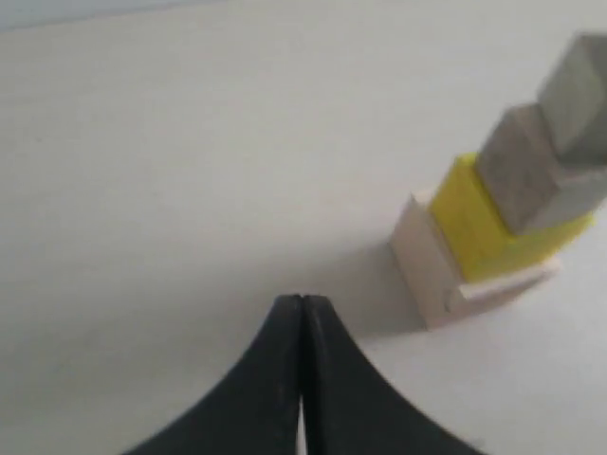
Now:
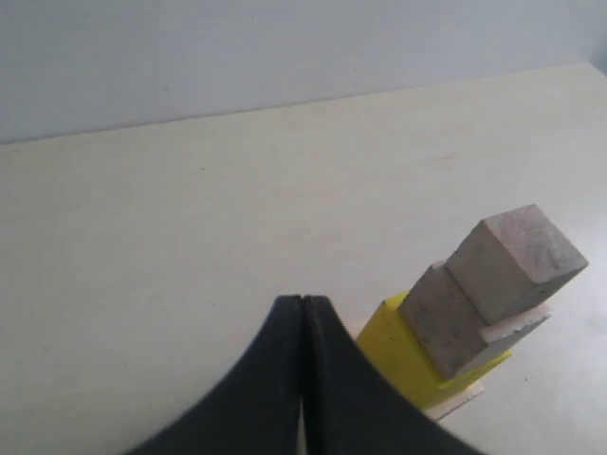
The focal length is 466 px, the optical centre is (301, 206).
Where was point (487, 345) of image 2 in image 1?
[559, 191]
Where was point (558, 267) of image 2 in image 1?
out of view
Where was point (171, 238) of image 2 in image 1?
[261, 111]
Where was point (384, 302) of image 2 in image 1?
[458, 159]
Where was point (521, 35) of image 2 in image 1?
out of view
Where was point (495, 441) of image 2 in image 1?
[573, 328]
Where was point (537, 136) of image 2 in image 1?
out of view
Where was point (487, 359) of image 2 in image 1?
[564, 217]
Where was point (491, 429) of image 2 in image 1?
[571, 317]
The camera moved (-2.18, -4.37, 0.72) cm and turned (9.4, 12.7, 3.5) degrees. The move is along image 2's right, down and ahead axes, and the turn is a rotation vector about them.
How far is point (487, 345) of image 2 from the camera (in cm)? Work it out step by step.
Match in image 1: (559, 191)
Lens distortion: small
With the camera's turn undone = (559, 191) rotated by (-9.4, -12.7, -3.5) degrees = (439, 254)
Shift in y = 254 - 345 = -91 px
Pixels from centre = 254 - 206 = 48 px
Depth = (focal length * move down - pixels from centre * move ahead) / shift = (466 * (-4.37) - 48 * 0.72) / (-91) = (-2036.42 - 34.56) / (-91) = -2070.98 / (-91) = 22.8 cm
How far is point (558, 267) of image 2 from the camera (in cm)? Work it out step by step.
Match in image 1: out of view, so can't triangulate
Depth ≈ 21.2 cm
